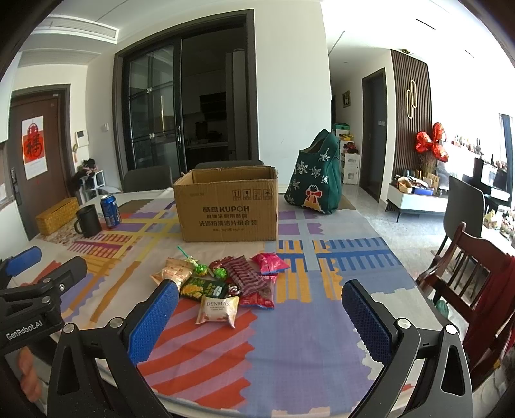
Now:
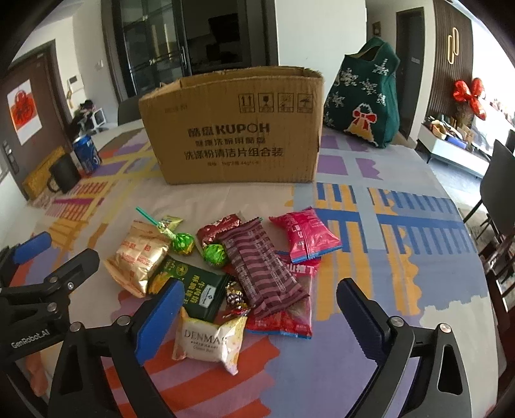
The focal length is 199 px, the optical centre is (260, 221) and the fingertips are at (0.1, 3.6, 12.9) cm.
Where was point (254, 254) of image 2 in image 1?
[242, 270]
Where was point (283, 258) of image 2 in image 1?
[257, 273]
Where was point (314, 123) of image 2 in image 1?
[273, 205]
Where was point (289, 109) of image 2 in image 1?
[259, 197]
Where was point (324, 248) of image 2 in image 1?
[280, 268]
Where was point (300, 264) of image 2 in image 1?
[266, 275]
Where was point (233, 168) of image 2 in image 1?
[228, 232]
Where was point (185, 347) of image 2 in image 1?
[206, 311]
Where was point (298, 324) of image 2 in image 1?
[266, 300]
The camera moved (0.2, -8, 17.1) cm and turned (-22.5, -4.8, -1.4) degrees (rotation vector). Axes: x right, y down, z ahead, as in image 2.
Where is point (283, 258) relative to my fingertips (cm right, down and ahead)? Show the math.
Same point in image 1: (257, 273)
Lens distortion: small
Without the rotation = (257, 273) rotated by (22.5, 4.8, 1.4) degrees = (273, 194)
Parallax in y = 194 - 258 = -64 px
Pixels from centre = 194 - 221 = -27 px
Depth = (focal length × move down - pixels from centre × move ahead) / parallax = (199 × (-8) - (-27) × 17.1) / (-64) = (-1592 - (-461.7)) / (-64) = -1130.3 / (-64) = 17.7 cm
Right of the camera = (x - centre x) × depth / focal length = (283 - 260) × 17.7 / 199 = 2.0 cm
Down from the camera = (y - centre y) × depth / focal length = (258 - 221) × 17.7 / 199 = 3.3 cm
Offset = (right, down, depth) - fingertips = (2.0, 3.3, 17.7) - (0.1, 3.6, 12.9) = (1.9, -0.3, 4.8) cm
Between the fingers? no
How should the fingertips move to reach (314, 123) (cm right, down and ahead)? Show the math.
Same point in image 1: (273, 205)
Lens distortion: too large to triangulate
Estimated depth ≈ 20.3 cm
Right of the camera ≈ 6.2 cm
Down from the camera ≈ -11.2 cm
Offset = (right, down, depth) - fingertips = (6.2, -11.2, 20.3) - (0.1, 3.6, 12.9) = (6.1, -14.8, 7.4) cm
Between the fingers? no
